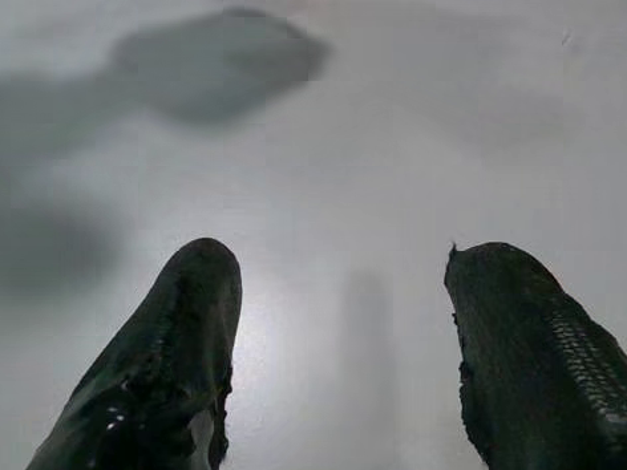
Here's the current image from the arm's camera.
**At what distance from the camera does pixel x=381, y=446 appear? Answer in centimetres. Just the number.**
14.7

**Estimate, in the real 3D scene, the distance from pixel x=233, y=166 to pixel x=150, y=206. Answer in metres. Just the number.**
0.037

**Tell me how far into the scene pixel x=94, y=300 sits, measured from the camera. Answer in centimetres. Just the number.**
16.9

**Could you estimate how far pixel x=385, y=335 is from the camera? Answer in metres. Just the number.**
0.170

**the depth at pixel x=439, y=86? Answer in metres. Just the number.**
0.270

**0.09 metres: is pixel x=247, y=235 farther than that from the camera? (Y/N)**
Y

